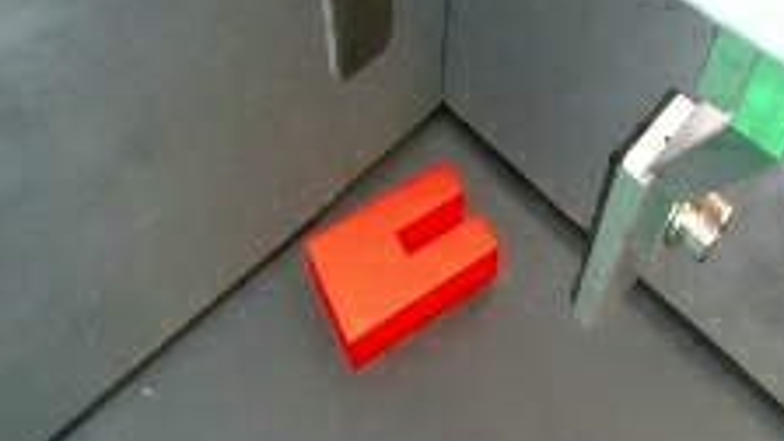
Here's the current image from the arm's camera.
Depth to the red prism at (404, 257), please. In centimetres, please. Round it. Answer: 33
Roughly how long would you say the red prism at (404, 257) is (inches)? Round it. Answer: 4
